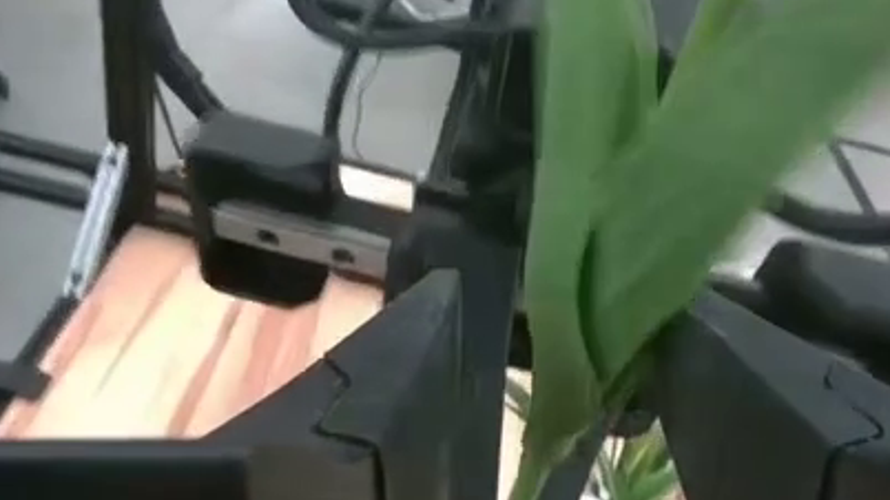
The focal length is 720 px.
relative position of the leaves @ column 663, row 191 wrt fingertips in gripper coords
I need it in mm. No need to be exact. Reply in plain English.
10 mm to the right, 24 mm up and 19 mm back, gripper frame.
